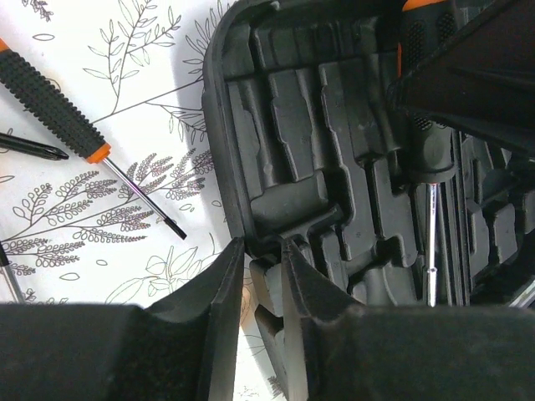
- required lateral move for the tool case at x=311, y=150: Right
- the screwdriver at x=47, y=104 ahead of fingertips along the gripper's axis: 0.8 inches
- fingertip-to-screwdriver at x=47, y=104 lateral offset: Left: 3.0 inches
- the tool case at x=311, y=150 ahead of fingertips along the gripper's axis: 1.9 inches
